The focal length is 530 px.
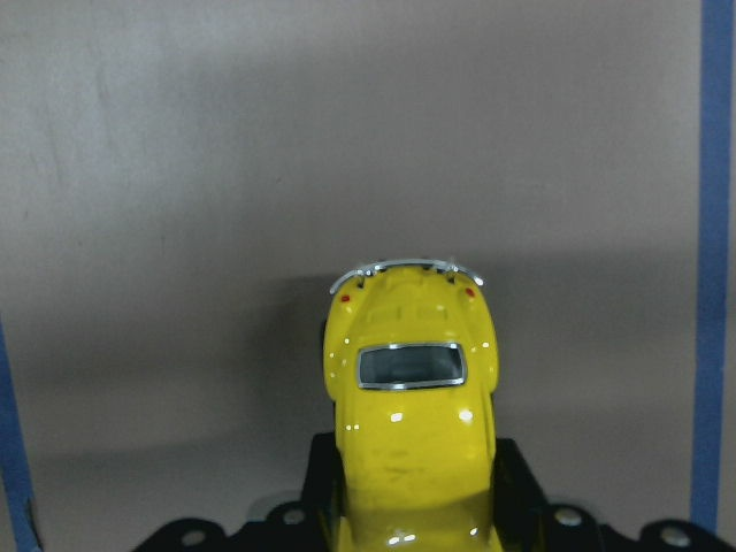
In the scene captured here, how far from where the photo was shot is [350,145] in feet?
0.56

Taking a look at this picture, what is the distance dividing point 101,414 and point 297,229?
9.4 centimetres

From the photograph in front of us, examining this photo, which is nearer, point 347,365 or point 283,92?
point 347,365

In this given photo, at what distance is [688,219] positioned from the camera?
0.17m

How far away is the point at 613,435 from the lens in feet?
0.61

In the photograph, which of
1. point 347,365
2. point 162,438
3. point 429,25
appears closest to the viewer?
point 347,365

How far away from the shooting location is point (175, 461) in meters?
0.19

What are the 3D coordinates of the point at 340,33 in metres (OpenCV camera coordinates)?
(-0.009, -0.075, 0.165)

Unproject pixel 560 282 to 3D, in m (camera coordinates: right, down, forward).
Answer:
(0.063, 0.001, 0.177)

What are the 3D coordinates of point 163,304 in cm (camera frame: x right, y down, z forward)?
(-6.9, 0.9, 17.8)

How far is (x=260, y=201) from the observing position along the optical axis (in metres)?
0.17

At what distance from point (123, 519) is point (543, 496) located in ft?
0.49

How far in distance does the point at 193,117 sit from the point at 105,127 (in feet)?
0.09

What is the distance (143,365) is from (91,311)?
0.03 metres

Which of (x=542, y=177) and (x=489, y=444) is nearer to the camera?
(x=489, y=444)

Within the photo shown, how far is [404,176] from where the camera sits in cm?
17.1

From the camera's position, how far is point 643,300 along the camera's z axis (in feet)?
0.58

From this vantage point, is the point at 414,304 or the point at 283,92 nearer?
the point at 414,304

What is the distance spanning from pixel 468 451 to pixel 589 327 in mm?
80

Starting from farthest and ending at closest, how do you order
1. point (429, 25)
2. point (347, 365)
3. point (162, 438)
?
point (162, 438) > point (429, 25) > point (347, 365)

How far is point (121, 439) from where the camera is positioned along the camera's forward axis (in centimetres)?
18.6

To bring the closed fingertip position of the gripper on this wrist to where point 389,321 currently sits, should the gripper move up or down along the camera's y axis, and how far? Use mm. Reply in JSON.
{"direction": "up", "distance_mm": 47}

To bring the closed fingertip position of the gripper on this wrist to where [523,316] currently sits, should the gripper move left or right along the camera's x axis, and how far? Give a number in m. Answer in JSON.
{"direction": "right", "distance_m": 0.039}

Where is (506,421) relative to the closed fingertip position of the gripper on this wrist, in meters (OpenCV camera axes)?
(0.034, -0.008, 0.025)

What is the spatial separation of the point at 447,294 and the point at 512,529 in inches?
2.32

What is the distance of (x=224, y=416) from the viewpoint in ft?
0.60

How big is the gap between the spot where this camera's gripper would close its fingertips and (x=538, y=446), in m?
0.05
